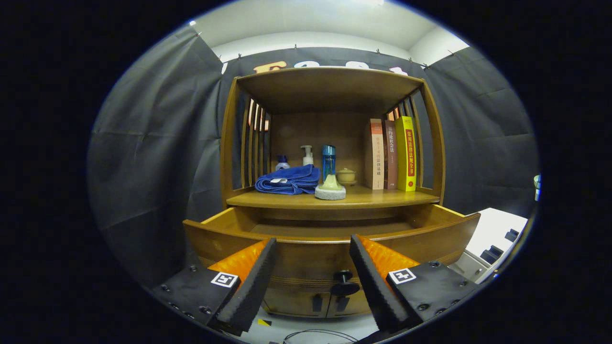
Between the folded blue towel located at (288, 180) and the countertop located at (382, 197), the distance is 27 cm.
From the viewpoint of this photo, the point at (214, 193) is 93 cm away.
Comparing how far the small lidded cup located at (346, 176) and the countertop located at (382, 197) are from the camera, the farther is the small lidded cup.
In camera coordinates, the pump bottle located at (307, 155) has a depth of 67 cm.
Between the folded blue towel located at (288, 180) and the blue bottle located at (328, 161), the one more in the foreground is the folded blue towel.
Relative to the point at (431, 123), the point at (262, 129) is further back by 28 cm.
